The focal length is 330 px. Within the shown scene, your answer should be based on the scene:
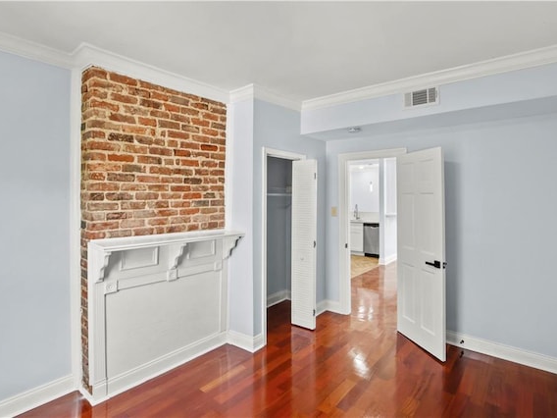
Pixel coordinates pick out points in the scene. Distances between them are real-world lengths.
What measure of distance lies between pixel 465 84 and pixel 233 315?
3091 mm

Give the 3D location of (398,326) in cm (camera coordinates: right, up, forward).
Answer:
(139, -135, 376)

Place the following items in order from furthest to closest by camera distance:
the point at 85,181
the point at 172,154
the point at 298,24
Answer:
the point at 172,154 → the point at 85,181 → the point at 298,24

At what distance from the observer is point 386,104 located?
3248 millimetres

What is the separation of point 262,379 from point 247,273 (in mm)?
990

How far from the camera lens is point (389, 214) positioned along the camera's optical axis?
7.97 m

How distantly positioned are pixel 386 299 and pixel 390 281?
3.79 ft

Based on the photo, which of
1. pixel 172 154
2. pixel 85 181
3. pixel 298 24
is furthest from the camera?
pixel 172 154

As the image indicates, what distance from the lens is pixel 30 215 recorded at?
2420 millimetres

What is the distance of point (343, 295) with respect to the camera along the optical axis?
4.34 m

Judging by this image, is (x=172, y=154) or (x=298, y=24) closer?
(x=298, y=24)

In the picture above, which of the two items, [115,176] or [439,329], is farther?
[439,329]

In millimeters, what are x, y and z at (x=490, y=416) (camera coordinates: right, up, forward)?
(1517, -1481, 2320)

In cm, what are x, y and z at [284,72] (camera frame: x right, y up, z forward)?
(6, 121, 290)

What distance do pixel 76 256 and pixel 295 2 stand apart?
2411 millimetres

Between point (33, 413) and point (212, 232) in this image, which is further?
point (212, 232)

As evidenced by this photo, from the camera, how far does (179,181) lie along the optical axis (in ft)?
10.1

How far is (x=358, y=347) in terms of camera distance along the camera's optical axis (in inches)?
133

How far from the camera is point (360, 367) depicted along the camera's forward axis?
2983mm

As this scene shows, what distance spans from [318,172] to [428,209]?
60.0 inches

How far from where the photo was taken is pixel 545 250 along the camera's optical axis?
294cm

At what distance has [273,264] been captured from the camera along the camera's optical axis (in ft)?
15.6

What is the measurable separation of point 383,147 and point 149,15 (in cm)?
287
